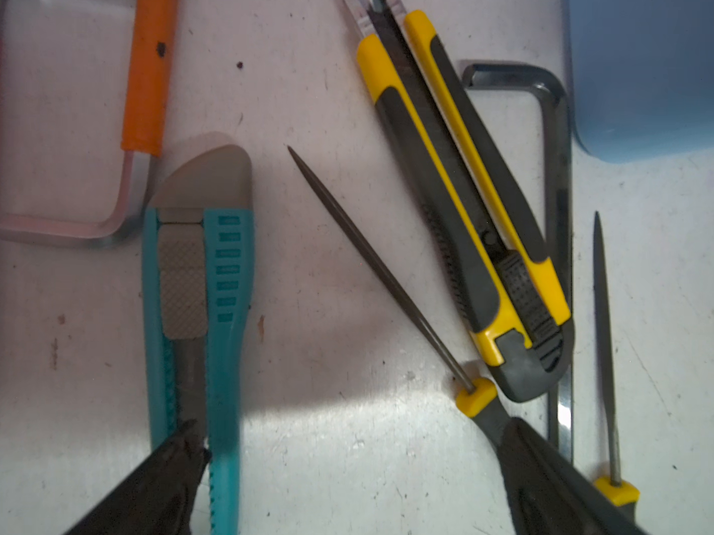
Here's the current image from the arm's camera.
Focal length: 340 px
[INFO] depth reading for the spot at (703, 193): 165 millimeters.
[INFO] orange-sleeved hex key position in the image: (147, 58)
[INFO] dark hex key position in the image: (552, 163)
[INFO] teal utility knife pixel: (197, 288)
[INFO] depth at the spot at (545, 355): 132 millimeters.
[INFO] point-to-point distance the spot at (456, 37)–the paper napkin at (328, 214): Can't see any paper napkin.
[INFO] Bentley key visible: No.
